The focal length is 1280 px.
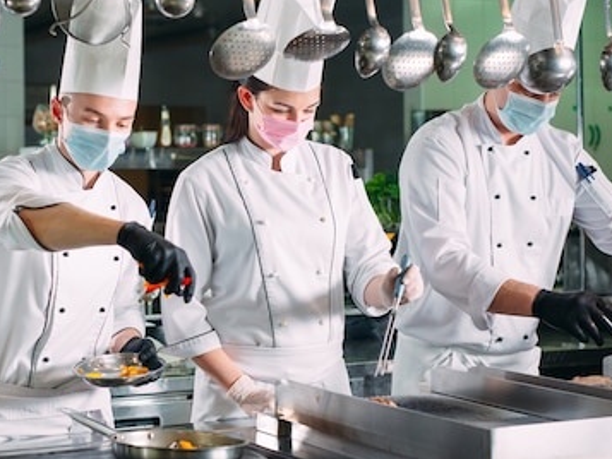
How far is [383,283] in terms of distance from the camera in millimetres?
3268

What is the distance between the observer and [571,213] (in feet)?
12.6

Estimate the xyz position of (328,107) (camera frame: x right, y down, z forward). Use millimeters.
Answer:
(134, -738, 7707)

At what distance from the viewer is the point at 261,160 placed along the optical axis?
340cm

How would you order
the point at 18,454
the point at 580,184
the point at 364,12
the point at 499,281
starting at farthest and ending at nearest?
the point at 364,12 → the point at 580,184 → the point at 499,281 → the point at 18,454

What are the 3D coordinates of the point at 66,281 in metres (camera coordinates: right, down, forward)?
(-0.58, 0.13, 3.09)

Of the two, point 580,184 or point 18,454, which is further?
point 580,184

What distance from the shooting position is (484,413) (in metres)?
2.39

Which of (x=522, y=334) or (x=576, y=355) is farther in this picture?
(x=576, y=355)

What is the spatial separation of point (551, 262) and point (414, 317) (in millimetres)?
449

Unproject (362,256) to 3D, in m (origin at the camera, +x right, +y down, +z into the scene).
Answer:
(0.15, 0.07, 3.49)

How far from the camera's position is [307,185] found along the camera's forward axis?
11.3ft

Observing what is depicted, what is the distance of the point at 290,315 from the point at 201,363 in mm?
290

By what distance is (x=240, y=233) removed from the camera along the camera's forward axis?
10.9 feet

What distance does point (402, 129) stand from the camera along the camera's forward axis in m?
7.14

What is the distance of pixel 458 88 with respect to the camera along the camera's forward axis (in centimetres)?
695

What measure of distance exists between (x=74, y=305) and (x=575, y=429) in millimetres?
1409

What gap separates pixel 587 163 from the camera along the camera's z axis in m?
3.86

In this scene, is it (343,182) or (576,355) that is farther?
(576,355)

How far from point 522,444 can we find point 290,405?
0.59m

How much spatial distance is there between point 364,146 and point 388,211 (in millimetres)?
1618

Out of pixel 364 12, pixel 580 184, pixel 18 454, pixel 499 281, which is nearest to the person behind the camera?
pixel 18 454

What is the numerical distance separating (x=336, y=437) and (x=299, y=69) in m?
1.16
